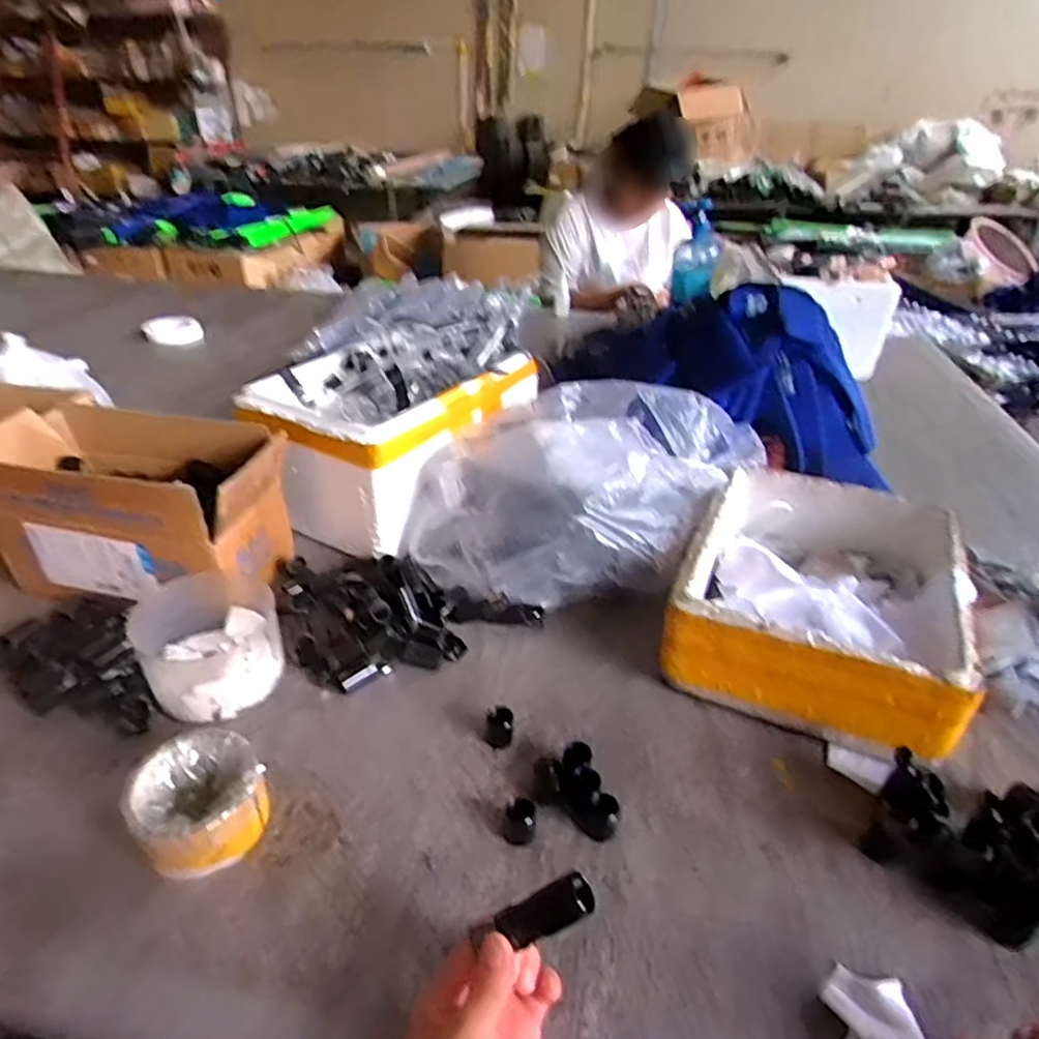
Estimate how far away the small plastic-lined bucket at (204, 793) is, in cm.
47.9
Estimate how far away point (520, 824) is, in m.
0.47
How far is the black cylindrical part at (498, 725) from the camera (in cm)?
55.7
